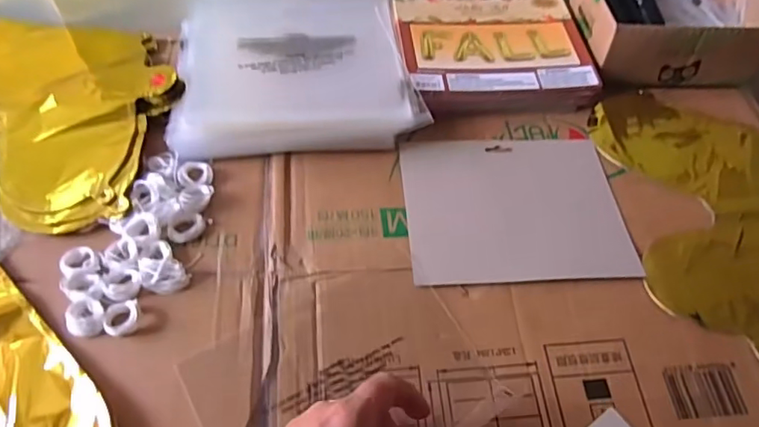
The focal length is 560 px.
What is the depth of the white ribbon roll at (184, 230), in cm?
46.2
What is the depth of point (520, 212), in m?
0.492
